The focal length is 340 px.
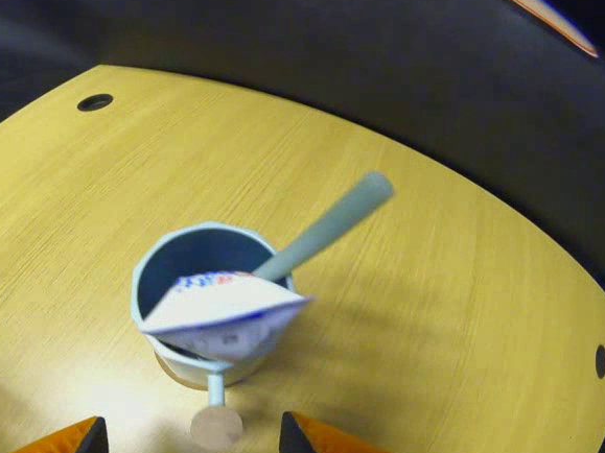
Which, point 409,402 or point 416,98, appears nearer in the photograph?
point 409,402

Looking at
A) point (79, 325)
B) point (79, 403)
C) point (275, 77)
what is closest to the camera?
point (79, 403)

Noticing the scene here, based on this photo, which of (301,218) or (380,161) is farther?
(380,161)

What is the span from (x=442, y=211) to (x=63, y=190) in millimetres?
430

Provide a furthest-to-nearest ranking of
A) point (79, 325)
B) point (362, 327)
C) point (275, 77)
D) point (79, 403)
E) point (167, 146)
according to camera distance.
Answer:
point (275, 77), point (167, 146), point (362, 327), point (79, 325), point (79, 403)

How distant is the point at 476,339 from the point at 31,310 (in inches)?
16.45

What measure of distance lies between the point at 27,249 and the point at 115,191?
113 mm

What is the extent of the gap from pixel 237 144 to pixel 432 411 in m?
0.37

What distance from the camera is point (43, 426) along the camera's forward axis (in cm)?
14.9

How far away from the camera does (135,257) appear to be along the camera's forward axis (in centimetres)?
26.1

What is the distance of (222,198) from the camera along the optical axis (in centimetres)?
32.2

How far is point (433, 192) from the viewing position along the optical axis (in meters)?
0.40

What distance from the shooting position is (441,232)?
36.0 cm

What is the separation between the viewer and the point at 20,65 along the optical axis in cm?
41.5

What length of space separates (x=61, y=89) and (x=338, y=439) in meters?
0.65

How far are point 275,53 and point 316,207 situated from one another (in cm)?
25.9

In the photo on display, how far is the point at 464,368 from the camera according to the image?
0.27 metres

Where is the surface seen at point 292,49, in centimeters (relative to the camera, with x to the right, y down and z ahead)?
(1.0, -27.0, 39.5)

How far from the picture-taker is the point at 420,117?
1.374 feet

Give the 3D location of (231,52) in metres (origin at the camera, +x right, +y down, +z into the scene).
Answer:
(-0.074, -0.289, 0.419)

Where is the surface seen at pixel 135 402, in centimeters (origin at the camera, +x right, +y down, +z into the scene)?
(-11.3, 14.3, 18.6)

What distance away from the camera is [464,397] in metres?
0.25
